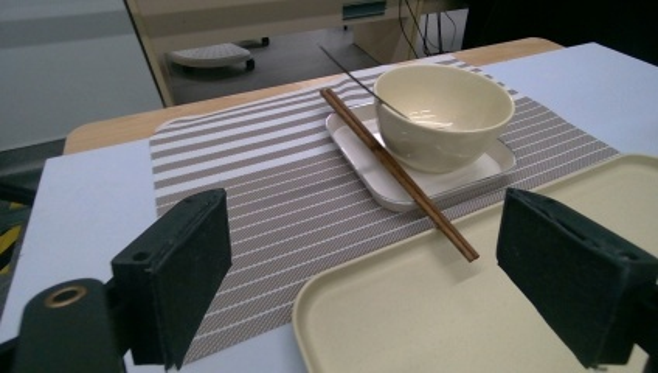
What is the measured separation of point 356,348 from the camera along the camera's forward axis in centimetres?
20.0

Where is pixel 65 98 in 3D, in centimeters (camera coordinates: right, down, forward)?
(-91.0, -30.3, 115.2)

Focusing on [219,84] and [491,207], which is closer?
[491,207]

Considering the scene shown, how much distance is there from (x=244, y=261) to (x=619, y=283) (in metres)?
0.222

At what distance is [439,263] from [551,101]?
12.44 inches

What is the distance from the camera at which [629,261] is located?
0.060 m

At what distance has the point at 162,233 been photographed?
0.072m

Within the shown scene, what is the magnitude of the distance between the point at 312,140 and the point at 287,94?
0.119 m

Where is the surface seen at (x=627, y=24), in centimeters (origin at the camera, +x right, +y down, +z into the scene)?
(96.4, -52.6, 108.5)

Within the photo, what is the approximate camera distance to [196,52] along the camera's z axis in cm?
169.6

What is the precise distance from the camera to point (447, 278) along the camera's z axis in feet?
0.770

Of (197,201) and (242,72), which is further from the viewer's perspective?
(242,72)

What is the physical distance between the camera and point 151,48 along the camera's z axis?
1204 millimetres

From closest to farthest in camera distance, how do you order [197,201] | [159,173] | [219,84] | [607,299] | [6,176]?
[607,299] → [197,201] → [159,173] → [6,176] → [219,84]

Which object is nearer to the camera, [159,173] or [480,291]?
[480,291]

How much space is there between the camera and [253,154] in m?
0.339

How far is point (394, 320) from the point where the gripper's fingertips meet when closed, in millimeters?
130

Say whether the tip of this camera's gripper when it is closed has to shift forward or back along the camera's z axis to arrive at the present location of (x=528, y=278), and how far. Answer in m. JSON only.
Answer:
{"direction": "back", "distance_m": 0.028}

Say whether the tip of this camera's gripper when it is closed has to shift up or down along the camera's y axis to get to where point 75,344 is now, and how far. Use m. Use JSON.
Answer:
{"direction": "down", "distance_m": 0.016}

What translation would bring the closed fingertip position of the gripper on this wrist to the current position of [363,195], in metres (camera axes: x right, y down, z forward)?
(0.020, 0.000, 0.184)

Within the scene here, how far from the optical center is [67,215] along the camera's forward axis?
0.278 m

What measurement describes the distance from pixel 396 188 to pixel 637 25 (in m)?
1.296

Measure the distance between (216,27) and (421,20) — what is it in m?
0.990

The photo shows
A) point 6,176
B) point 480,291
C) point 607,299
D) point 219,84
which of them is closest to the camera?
point 607,299

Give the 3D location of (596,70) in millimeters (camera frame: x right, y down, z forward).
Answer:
(394, -171, 493)

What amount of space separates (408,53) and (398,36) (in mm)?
106

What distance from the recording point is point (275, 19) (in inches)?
52.83
